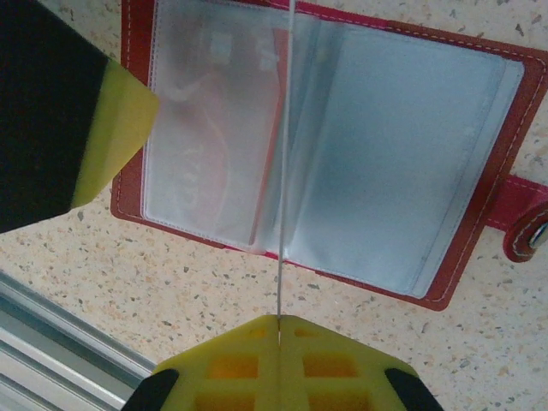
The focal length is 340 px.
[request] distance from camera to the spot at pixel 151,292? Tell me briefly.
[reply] Seen from the camera, the spot at pixel 151,292 lies at a depth of 179 millimeters.
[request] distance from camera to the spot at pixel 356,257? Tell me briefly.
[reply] Seen from the camera, the spot at pixel 356,257 lies at a depth of 140 millimeters.
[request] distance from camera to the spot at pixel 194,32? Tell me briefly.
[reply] Seen from the camera, the spot at pixel 194,32 lies at a depth of 125 millimeters.
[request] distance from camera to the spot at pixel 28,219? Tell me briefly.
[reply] Seen from the camera, the spot at pixel 28,219 lies at a depth of 71 millimeters.
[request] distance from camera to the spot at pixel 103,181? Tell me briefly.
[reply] Seen from the camera, the spot at pixel 103,181 lies at a depth of 82 millimeters.
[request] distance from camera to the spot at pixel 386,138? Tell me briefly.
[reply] Seen from the camera, the spot at pixel 386,138 lies at a depth of 123 millimeters.
